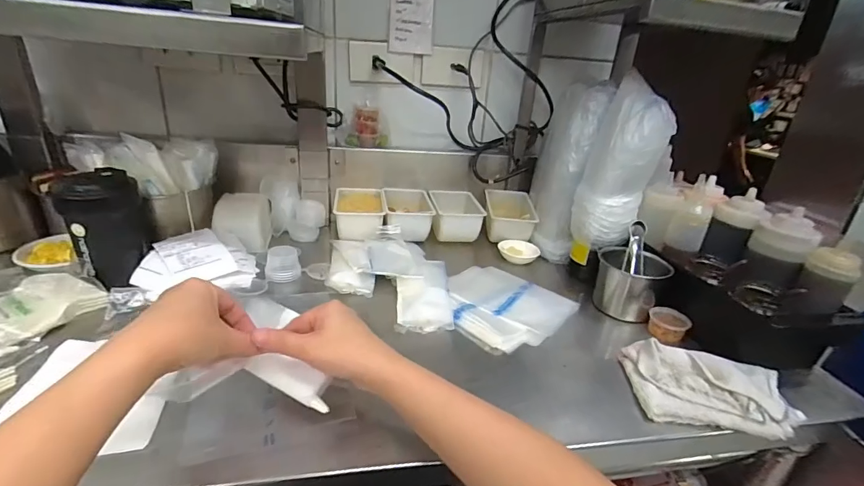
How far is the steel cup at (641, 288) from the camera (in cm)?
61.9
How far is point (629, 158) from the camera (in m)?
0.576
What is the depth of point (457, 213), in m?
0.777
